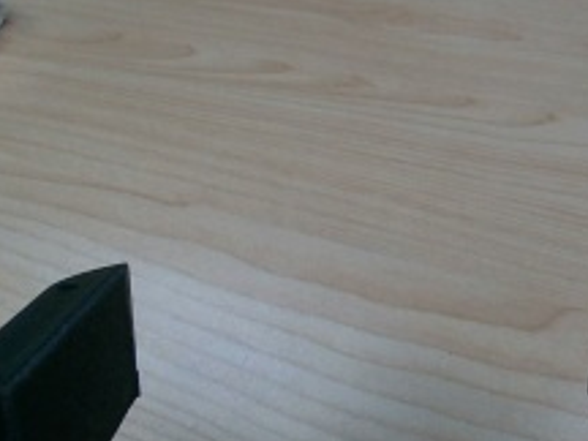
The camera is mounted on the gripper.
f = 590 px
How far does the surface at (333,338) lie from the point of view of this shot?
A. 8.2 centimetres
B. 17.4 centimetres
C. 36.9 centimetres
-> B. 17.4 centimetres
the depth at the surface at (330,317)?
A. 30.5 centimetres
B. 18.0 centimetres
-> B. 18.0 centimetres
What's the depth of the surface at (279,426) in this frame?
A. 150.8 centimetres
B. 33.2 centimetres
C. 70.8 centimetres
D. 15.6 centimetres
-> D. 15.6 centimetres
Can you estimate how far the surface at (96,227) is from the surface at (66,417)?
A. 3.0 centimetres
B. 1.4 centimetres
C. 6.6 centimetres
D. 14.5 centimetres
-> D. 14.5 centimetres
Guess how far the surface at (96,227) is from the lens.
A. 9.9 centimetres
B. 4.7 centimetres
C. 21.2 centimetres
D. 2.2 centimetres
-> C. 21.2 centimetres
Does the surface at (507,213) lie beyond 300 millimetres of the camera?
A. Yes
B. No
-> B. No
